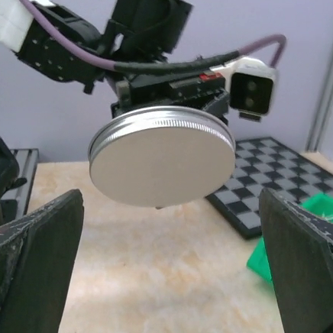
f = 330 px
How wide is the lid at column 162, row 166, so I know how far to open the claw?
79mm
